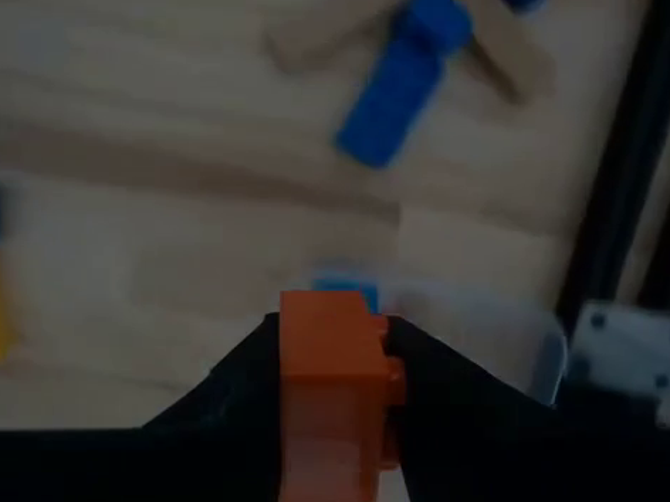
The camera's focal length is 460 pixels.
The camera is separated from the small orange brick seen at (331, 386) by 7.8 centimeters.
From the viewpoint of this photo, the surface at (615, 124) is 29.6 centimeters away.
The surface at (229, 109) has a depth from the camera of 25.7 centimeters.
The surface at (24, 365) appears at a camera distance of 26.1 centimeters.
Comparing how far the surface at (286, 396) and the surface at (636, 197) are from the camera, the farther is the surface at (636, 197).
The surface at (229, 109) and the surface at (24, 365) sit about 19.6 centimeters from each other.
